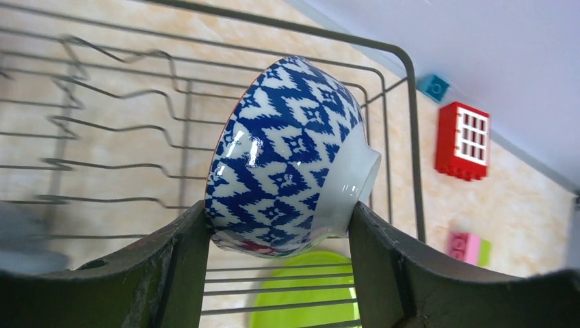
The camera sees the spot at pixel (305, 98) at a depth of 4.8 inches.
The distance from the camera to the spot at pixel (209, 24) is 14.1 inches.
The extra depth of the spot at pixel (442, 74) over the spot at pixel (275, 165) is 12.6 inches.
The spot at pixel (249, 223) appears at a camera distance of 4.6 inches.
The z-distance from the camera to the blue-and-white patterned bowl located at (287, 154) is 4.5 inches.
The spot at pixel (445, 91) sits 17.3 inches from the camera.
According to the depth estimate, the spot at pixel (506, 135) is 18.9 inches from the camera.
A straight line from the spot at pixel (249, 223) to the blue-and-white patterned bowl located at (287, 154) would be 1.2 inches long.
